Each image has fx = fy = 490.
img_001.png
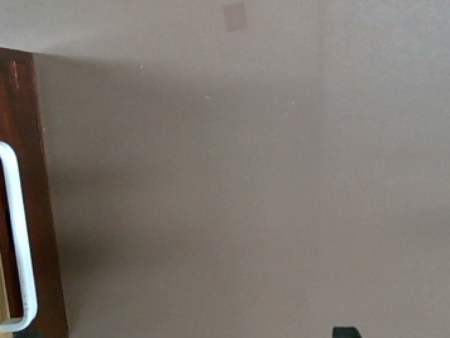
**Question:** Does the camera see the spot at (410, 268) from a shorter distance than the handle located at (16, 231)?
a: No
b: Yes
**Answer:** a: No

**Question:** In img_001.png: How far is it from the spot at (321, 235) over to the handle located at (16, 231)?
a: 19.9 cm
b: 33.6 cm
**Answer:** b: 33.6 cm

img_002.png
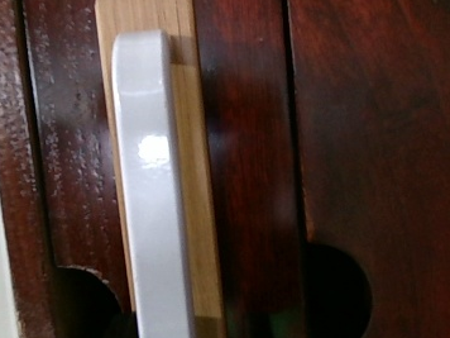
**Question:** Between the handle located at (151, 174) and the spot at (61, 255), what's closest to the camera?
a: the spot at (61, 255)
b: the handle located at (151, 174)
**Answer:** b: the handle located at (151, 174)

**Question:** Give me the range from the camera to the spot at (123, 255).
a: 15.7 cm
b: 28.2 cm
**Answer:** a: 15.7 cm

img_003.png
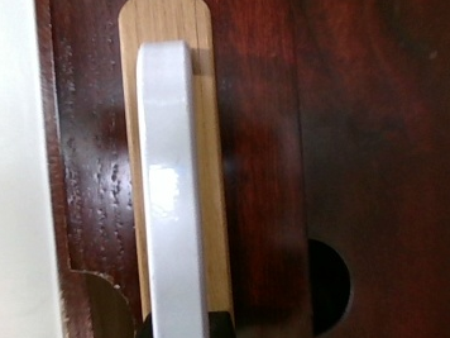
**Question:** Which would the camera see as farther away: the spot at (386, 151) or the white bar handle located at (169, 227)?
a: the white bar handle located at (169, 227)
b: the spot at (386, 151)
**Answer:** b: the spot at (386, 151)

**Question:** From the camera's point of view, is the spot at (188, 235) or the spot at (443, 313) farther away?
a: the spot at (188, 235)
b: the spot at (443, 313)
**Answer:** b: the spot at (443, 313)

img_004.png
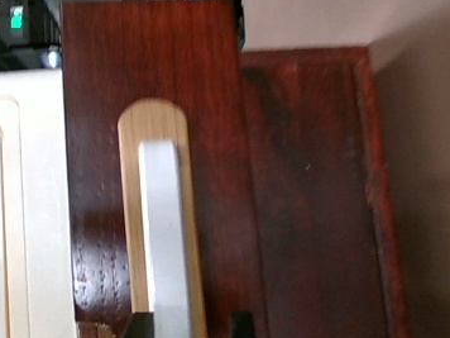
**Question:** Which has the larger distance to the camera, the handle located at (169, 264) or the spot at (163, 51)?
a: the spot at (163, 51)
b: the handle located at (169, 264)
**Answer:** a: the spot at (163, 51)

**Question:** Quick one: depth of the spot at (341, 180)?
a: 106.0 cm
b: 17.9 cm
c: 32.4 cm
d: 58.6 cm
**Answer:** c: 32.4 cm

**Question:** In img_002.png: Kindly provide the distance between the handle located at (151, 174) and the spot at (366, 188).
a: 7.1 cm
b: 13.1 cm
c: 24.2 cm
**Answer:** a: 7.1 cm

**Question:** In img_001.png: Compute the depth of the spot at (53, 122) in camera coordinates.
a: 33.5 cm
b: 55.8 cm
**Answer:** b: 55.8 cm

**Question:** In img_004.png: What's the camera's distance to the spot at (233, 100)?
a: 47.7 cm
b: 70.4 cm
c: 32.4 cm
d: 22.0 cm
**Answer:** d: 22.0 cm

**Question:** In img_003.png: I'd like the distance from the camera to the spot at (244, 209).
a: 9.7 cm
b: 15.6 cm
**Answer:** b: 15.6 cm

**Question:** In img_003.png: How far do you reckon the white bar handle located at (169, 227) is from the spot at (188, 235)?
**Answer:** 0.5 cm

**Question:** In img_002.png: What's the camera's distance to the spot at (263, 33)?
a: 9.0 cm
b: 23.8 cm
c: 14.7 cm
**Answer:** c: 14.7 cm

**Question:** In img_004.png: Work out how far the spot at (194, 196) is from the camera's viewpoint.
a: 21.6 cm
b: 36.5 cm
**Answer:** a: 21.6 cm

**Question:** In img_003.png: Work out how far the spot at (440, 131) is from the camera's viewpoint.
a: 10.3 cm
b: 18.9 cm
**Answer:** b: 18.9 cm

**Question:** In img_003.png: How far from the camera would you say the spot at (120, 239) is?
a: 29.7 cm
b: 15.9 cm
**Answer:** b: 15.9 cm

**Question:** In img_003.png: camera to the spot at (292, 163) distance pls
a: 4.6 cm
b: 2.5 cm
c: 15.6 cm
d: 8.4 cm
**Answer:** c: 15.6 cm

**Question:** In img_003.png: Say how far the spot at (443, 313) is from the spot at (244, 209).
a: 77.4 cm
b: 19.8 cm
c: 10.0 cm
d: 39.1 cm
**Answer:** c: 10.0 cm

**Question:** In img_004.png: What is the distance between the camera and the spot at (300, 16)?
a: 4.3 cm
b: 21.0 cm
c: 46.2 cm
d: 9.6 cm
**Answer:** c: 46.2 cm

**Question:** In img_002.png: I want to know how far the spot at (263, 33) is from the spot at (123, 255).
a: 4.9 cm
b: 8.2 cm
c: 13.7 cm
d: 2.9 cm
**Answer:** b: 8.2 cm

